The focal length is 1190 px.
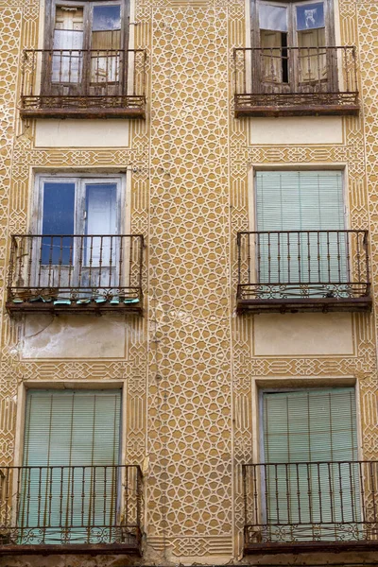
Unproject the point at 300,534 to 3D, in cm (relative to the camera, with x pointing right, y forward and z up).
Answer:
(146, 1566, -329)

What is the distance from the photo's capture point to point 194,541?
15.5 metres

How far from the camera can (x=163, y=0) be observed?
60.9 ft

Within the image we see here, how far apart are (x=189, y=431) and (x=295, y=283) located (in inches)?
103

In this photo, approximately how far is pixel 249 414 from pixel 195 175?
3.66m

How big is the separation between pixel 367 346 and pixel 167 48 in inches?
218

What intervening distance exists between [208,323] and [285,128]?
128 inches

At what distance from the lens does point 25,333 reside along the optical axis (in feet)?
54.6

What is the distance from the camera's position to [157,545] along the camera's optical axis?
50.9 ft

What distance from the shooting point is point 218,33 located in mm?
18297

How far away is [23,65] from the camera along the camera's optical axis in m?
18.2

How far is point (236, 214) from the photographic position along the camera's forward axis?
17.3 m

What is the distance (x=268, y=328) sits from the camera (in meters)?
16.6

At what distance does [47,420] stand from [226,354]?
2.61 metres

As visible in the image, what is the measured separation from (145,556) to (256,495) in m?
1.67

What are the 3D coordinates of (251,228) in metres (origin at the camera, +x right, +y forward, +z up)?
(0.91, 17.22, 0.80)

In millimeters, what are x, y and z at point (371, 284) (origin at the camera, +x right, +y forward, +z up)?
(2565, 16750, -20)

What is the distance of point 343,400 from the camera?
16375 mm
